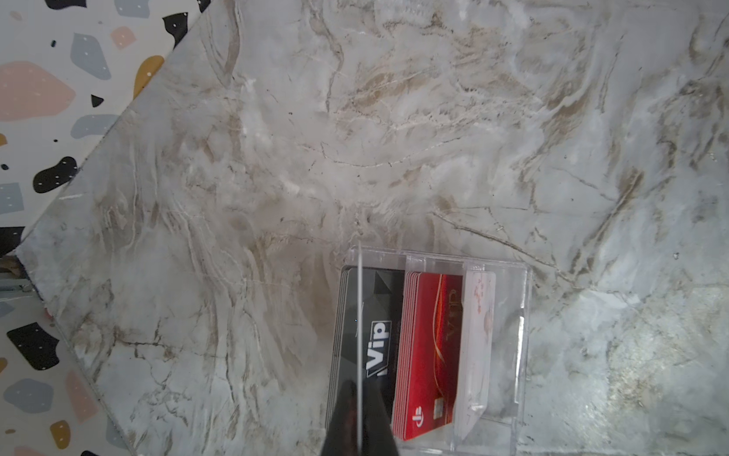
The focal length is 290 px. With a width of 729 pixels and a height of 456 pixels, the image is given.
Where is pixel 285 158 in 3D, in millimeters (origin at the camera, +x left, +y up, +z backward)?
(68, 56, -254)

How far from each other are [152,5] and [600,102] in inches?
15.20

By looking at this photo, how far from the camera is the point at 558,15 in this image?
0.223m

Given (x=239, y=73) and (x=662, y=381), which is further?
(x=239, y=73)

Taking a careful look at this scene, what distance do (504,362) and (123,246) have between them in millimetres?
345

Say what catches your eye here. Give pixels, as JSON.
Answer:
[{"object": "clear plastic box", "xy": [501, 354]}]

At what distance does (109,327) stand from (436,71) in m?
0.365

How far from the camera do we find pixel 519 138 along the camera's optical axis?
0.722 feet

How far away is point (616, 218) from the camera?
20.4 centimetres

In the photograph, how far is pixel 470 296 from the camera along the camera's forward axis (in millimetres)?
164

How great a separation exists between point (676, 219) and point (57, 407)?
55.4cm

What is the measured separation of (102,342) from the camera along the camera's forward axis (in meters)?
0.273

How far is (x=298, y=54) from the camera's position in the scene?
0.261m

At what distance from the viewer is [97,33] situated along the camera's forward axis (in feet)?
0.844

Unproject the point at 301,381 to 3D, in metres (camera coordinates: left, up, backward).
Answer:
(0.051, -0.115, -0.234)

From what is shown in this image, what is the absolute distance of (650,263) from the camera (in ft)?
0.648

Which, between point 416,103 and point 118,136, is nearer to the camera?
point 416,103

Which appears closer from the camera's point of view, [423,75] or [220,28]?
[423,75]
